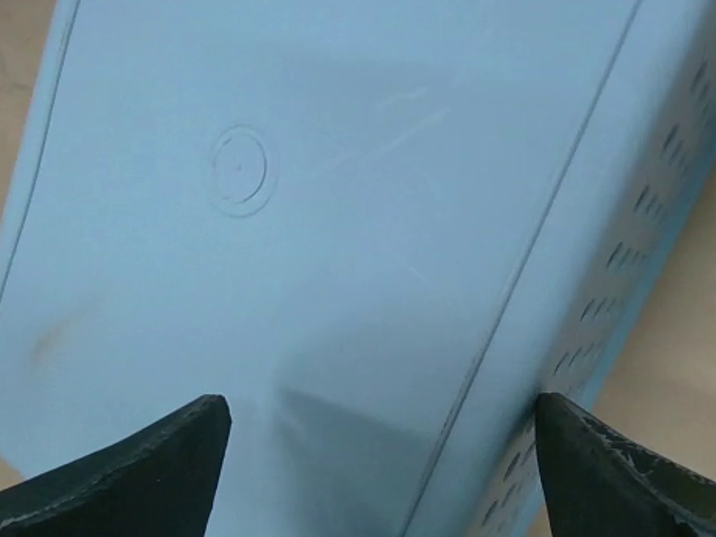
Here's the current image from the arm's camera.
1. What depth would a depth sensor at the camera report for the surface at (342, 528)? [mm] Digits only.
143
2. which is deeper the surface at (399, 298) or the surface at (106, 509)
surface at (399, 298)
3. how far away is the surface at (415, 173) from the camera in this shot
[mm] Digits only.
138
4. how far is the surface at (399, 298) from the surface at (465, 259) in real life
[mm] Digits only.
18
